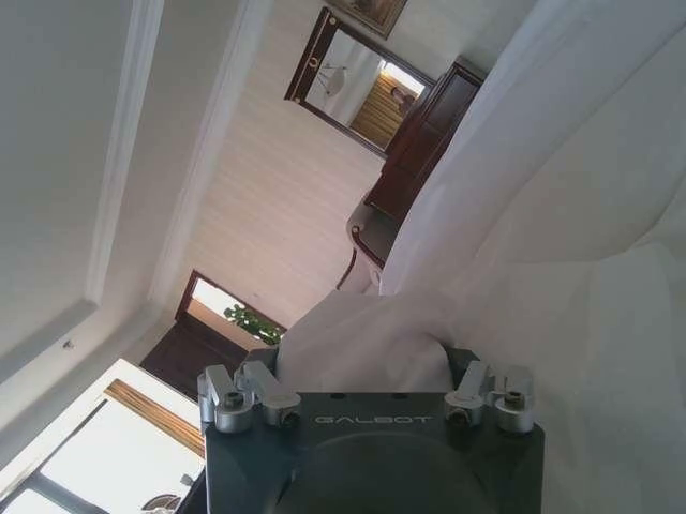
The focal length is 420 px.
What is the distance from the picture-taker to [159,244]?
442.3cm

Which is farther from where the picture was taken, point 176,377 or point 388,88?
point 176,377

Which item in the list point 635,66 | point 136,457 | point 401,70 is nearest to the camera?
point 635,66

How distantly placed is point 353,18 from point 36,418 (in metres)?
4.473

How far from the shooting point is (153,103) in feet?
9.389

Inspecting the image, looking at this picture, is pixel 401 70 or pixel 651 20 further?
pixel 401 70

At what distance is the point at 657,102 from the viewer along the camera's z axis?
33.2 centimetres

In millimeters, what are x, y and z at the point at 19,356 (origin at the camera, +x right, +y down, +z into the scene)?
(-2564, 780, 3344)

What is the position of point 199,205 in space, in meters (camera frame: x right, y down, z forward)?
(-1.399, -0.549, 4.233)

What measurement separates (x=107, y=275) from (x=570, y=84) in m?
4.102

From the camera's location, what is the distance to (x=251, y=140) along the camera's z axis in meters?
3.719

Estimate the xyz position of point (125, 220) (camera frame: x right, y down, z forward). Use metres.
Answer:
(-1.761, -0.326, 3.461)

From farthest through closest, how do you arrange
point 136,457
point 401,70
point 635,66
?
point 136,457, point 401,70, point 635,66

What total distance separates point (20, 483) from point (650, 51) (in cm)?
583.3

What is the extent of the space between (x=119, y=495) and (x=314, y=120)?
14.349 feet

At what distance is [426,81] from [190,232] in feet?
9.230

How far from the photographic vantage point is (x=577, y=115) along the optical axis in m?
0.369

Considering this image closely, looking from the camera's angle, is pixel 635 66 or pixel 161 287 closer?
pixel 635 66

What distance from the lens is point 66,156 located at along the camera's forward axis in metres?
2.582

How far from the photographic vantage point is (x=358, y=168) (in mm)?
3555

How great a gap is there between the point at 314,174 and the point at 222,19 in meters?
1.355

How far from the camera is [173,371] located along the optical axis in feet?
15.734

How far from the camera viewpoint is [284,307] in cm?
458.4
